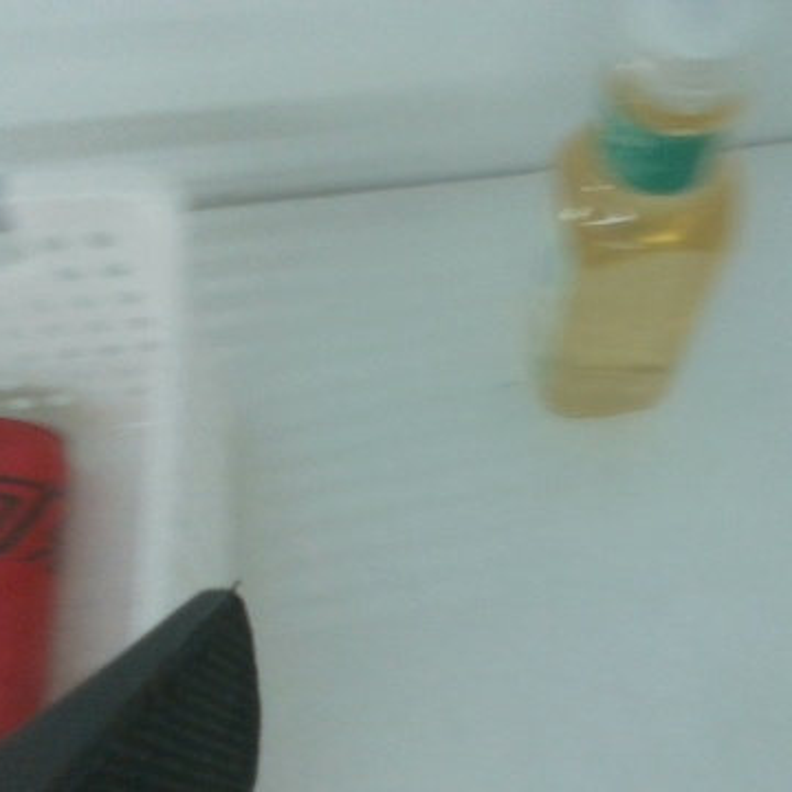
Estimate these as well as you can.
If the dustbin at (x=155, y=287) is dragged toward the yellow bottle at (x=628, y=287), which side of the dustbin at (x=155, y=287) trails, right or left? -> left
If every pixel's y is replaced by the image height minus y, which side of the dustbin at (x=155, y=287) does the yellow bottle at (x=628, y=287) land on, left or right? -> right
